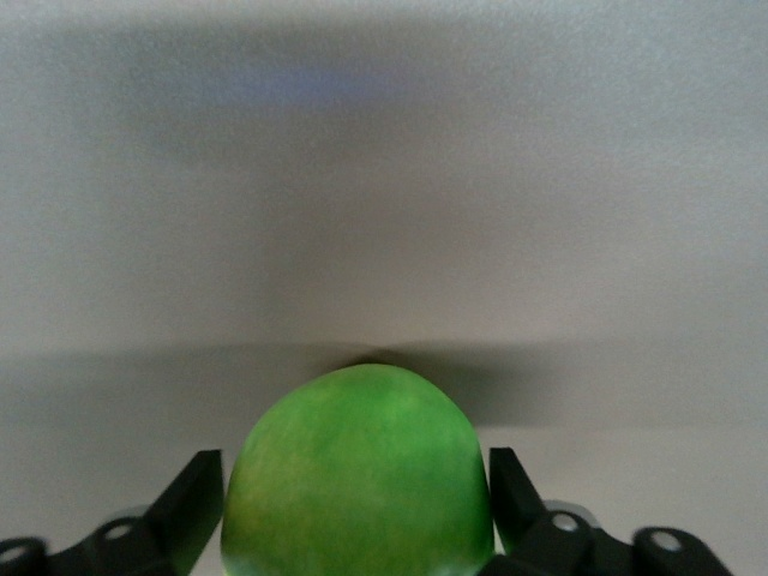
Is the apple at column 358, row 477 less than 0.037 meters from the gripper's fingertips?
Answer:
No
